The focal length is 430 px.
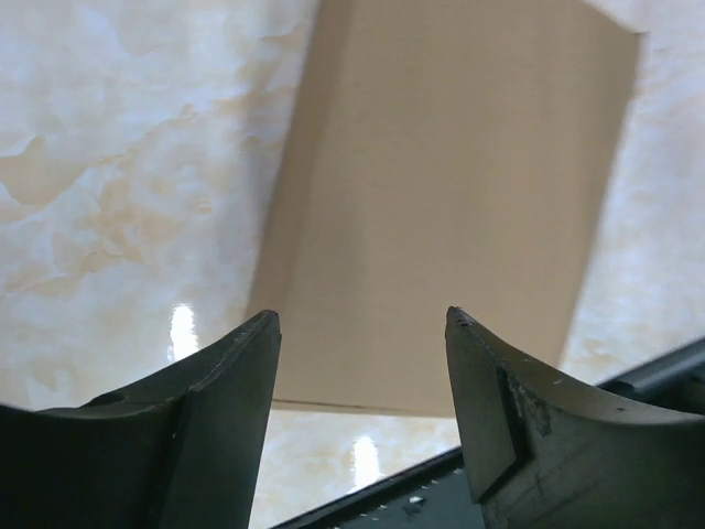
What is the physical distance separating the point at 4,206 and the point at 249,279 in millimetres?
122

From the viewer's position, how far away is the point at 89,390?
22.9 cm

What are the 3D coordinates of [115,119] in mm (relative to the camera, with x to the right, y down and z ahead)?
(-123, -74, 215)

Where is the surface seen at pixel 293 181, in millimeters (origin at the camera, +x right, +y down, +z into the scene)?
(-38, -49, 254)

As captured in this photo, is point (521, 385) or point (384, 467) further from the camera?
point (384, 467)

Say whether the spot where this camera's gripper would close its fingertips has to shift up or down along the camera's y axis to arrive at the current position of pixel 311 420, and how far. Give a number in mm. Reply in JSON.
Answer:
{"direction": "down", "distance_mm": 85}

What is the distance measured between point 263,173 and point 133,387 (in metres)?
0.186

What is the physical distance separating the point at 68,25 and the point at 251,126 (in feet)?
0.308

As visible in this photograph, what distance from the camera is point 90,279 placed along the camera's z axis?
22.1 centimetres

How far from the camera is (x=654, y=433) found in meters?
0.044

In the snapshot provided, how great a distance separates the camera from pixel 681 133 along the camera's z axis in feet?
1.352

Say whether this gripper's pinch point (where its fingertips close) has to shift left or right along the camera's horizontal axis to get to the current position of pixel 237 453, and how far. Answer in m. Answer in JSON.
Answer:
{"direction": "left", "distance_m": 0.030}

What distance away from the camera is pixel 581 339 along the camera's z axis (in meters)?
0.395

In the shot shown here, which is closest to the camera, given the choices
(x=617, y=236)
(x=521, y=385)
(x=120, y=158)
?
(x=521, y=385)

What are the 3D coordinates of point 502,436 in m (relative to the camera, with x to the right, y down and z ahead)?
(0.030, 0.036, 0.090)

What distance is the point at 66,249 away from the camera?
0.705ft

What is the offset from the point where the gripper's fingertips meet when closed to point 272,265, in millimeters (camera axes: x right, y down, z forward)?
(-53, -19, 112)

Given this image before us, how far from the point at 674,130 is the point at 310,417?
42.4 centimetres

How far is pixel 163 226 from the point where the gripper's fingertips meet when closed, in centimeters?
14.1

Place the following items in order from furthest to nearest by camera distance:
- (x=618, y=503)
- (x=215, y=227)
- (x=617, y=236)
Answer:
(x=617, y=236) → (x=215, y=227) → (x=618, y=503)

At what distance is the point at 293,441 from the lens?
0.936ft

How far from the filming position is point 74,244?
0.216 meters

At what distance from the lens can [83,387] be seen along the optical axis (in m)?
0.227

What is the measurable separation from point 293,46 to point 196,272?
0.141m

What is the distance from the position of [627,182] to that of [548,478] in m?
0.402

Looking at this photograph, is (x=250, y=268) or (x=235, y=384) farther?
(x=250, y=268)
